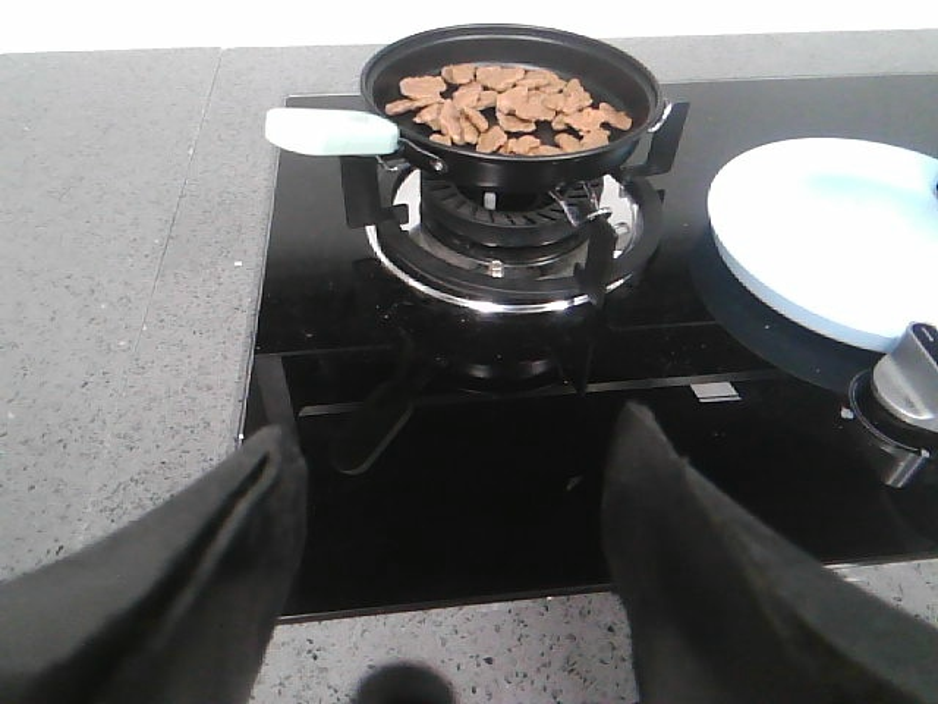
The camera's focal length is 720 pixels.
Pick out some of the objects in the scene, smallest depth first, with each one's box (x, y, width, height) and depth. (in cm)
1. black gas stove: [245, 75, 693, 544]; 33.9 cm
2. brown food piece: [507, 135, 35, 20]; 38.3 cm
3. brown food piece: [580, 129, 30, 21]; 38.9 cm
4. brown food piece: [476, 125, 31, 28]; 39.0 cm
5. brown food piece: [554, 132, 28, 21]; 39.1 cm
6. brown food piece: [460, 114, 19, 31]; 39.1 cm
7. brown food piece: [462, 107, 28, 25]; 39.9 cm
8. brown food piece: [497, 111, 39, 21]; 40.3 cm
9. brown food piece: [563, 107, 44, 28]; 40.5 cm
10. brown food piece: [440, 100, 25, 45]; 40.5 cm
11. brown food piece: [413, 103, 30, 28]; 40.6 cm
12. brown food piece: [598, 103, 35, 28]; 41.2 cm
13. brown food piece: [475, 89, 23, 21]; 42.3 cm
14. brown food piece: [451, 82, 31, 27]; 42.5 cm
15. black frying pan: [361, 25, 304, 167]; 43.3 cm
16. brown food piece: [399, 76, 48, 22]; 43.7 cm
17. brown food piece: [475, 66, 50, 26]; 44.1 cm
18. white plate: [708, 138, 230, 214]; 44.3 cm
19. brown food piece: [441, 63, 35, 22]; 44.8 cm

